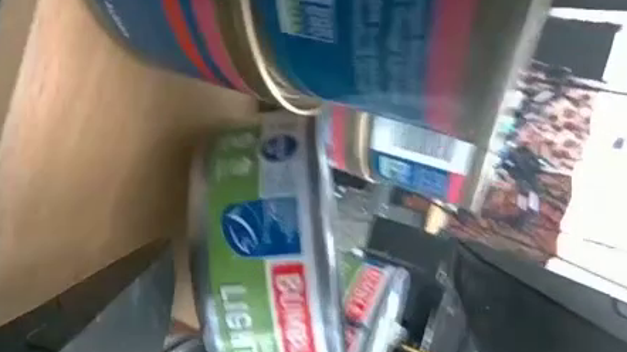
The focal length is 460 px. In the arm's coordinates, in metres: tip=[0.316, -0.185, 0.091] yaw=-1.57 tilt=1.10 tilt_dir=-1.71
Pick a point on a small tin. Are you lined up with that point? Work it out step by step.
Small tin: pixel (273, 267)
Spot straight below the gripper: (312, 253)
Error right in the image ≈ -0.006 m
Error up in the image ≈ -0.003 m
Image right, in the arm's axes = (cos(yaw), sin(yaw)) = (cos(-1.57), sin(-1.57)) = (0.001, -1.000)
Image up, in the arm's axes = (-sin(yaw), cos(yaw)) = (1.000, 0.001)
Move = error right · image right + error up · image up = -0.006 · (0.001, -1.000) + (-0.003) · (1.000, 0.001) = (-0.003, 0.006) m
Target = tip + move = (0.316, -0.185) + (-0.003, 0.006) = (0.313, -0.179) m
Length of the move = √((-0.003)² + 0.006²) = 0.007 m
Lined up (within 0.02 m)? 0.007 < 0.02, so yes
